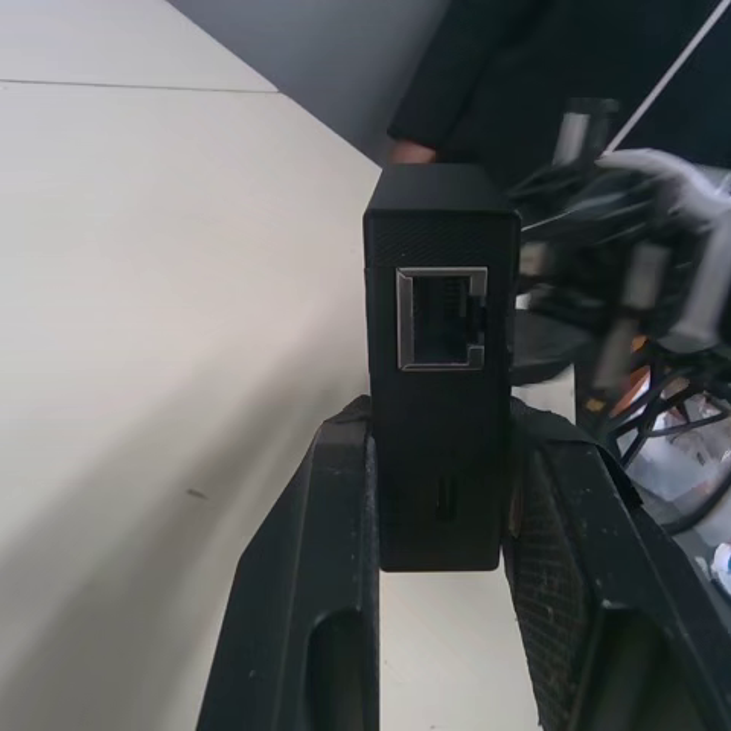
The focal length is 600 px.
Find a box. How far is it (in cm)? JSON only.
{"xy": [436, 367], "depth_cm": 8.6}
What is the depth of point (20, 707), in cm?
12.9
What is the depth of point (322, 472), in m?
0.076
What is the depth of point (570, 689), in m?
0.065
